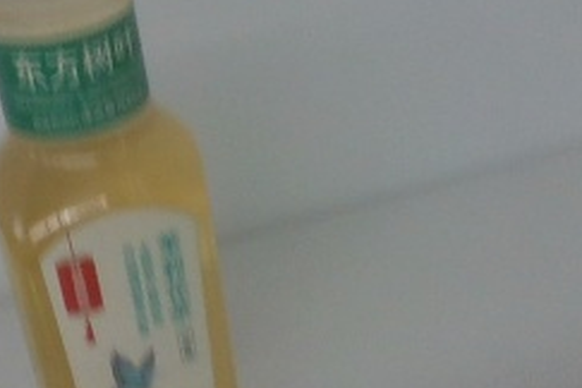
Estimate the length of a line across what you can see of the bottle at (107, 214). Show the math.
Actual span ≈ 5.9 cm
Edges: (1, 239), (206, 191)
Apparent span = √((206 − 1)² + (239 − 191)²) = 211 px
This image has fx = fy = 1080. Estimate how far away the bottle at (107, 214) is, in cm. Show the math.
Distance from the camera = focal length × actual span ÷ apparent span = 1080 × 5.9 ÷ 211 = 30.2 cm
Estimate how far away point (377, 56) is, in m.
0.487
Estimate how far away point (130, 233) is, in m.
0.298
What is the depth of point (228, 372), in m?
0.339
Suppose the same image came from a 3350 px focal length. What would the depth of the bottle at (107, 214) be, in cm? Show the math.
Distance from the camera = focal length × actual span ÷ apparent span = 3350 × 5.9 ÷ 211 = 93.7 cm
